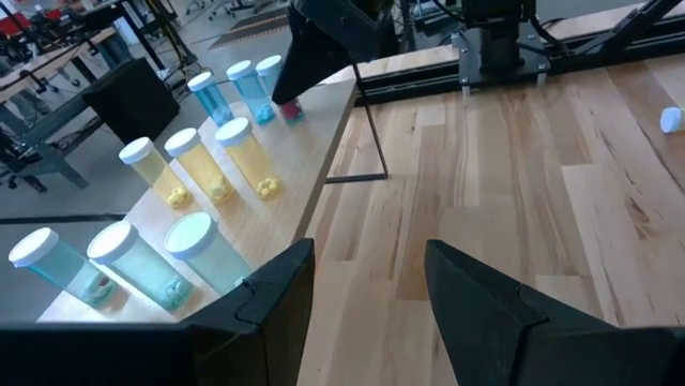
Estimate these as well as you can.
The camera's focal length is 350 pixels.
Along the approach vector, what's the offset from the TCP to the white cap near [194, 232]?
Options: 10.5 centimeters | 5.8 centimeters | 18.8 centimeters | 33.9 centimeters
5.8 centimeters
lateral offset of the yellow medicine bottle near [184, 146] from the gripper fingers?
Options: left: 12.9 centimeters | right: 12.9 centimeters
left: 12.9 centimeters
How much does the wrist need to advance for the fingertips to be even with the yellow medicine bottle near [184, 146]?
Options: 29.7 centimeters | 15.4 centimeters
15.4 centimeters
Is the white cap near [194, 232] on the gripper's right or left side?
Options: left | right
left
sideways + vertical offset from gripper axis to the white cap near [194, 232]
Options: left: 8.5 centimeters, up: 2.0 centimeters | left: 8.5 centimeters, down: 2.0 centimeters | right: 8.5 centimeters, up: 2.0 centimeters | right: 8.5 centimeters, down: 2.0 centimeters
left: 8.5 centimeters, down: 2.0 centimeters
